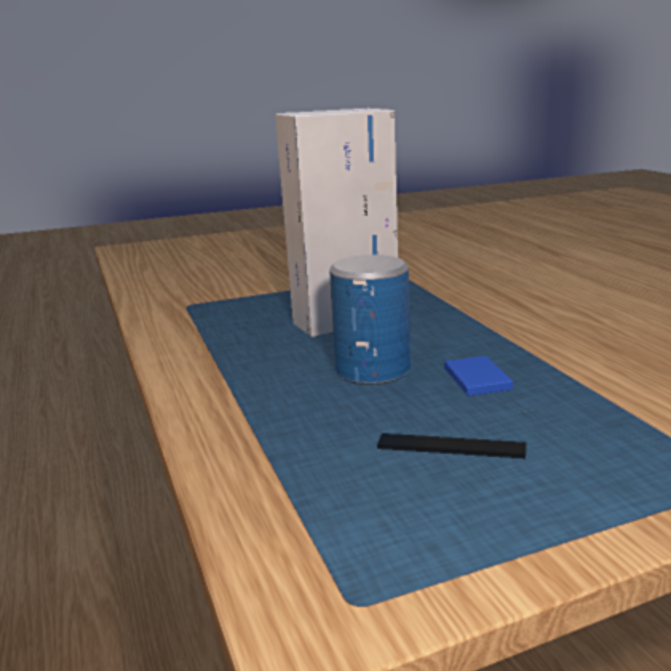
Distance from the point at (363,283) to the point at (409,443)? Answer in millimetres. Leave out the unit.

158

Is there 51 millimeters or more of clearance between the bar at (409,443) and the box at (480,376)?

yes

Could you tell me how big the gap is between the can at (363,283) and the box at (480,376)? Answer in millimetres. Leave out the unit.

34

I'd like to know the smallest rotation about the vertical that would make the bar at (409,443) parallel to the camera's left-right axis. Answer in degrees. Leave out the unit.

15

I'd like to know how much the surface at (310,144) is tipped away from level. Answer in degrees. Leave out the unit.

90

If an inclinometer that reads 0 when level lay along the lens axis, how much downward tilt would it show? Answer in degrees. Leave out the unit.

20

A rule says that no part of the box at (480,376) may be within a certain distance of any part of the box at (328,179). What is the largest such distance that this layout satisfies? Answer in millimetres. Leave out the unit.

158

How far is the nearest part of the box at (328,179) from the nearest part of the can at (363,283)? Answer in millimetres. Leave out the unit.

86

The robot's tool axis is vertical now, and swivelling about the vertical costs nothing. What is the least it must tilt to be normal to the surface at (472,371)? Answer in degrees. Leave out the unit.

0

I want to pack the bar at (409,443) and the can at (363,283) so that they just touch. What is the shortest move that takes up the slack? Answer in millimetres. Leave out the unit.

101

